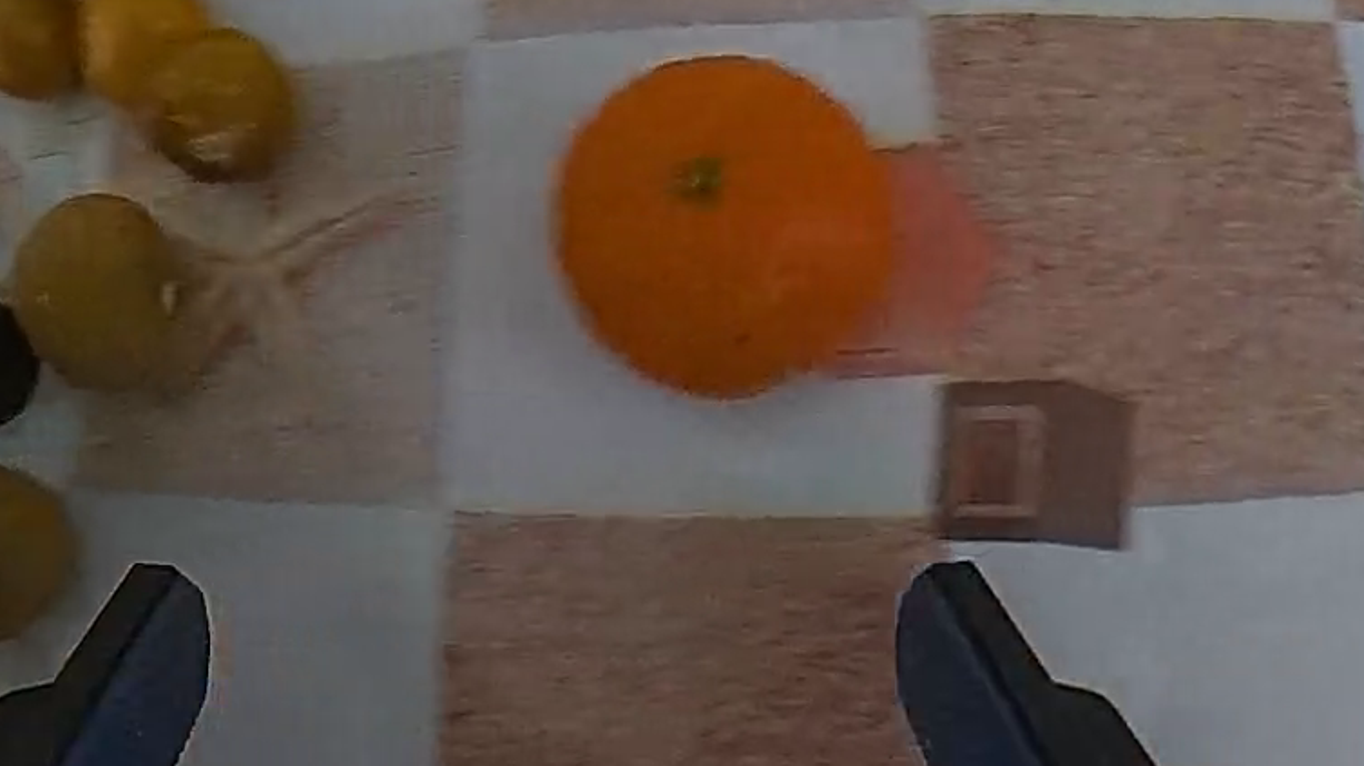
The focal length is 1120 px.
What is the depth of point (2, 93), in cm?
18.5
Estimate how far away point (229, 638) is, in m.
0.148
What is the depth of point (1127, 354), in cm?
12.7
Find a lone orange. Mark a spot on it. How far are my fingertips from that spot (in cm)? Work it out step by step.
Where the fingertips would meet: at (557, 600), depth ≈ 12.9 cm
Lone orange: at (723, 227), depth ≈ 11.4 cm
Forward = object depth − fingertip depth = 11.4 − 12.9 = -1.5 cm
Right of the fingertips ≈ 1.7 cm
Down from the fingertips ≈ -4.3 cm
Distance = √(forward² + right² + down²) = √((-1.5)² + 1.7² + (-4.3)²) = 4.9 cm
